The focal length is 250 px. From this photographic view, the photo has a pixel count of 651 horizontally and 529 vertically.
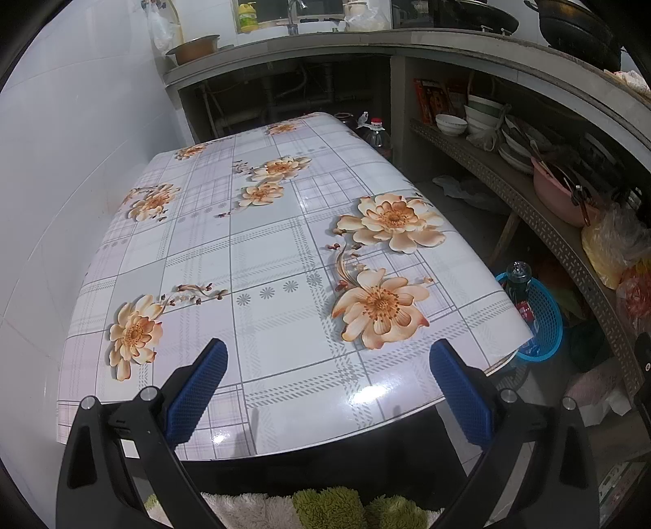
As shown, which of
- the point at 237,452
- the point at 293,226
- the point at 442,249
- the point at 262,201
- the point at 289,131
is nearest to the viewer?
the point at 237,452

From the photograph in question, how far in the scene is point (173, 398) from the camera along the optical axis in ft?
0.204

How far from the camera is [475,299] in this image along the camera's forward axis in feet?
0.686

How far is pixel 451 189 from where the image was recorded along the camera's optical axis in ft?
3.508

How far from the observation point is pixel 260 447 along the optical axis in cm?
15.0

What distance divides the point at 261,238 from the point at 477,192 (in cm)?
111.1

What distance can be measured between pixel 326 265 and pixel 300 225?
76mm

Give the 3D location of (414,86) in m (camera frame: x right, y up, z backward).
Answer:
(0.372, 0.777, -0.770)

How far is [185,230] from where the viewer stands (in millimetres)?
329

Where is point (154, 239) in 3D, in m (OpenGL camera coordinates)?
(-0.270, 0.056, -0.327)

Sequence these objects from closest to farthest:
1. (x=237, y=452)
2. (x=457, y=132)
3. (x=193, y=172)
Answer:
(x=237, y=452) → (x=193, y=172) → (x=457, y=132)

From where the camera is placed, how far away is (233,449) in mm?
148

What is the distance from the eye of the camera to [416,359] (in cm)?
18.5

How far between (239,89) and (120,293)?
145.4cm

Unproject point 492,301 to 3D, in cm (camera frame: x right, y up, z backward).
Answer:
(16.5, -2.7, -20.6)

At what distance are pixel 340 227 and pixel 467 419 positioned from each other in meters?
0.254

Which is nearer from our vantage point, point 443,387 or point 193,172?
point 443,387

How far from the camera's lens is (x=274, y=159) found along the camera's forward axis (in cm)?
44.6

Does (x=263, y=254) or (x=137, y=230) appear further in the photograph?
(x=137, y=230)

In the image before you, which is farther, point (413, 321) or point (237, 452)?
point (413, 321)

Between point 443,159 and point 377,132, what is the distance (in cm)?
39.6

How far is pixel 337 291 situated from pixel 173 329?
0.573 ft

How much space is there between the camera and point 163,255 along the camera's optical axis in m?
0.299
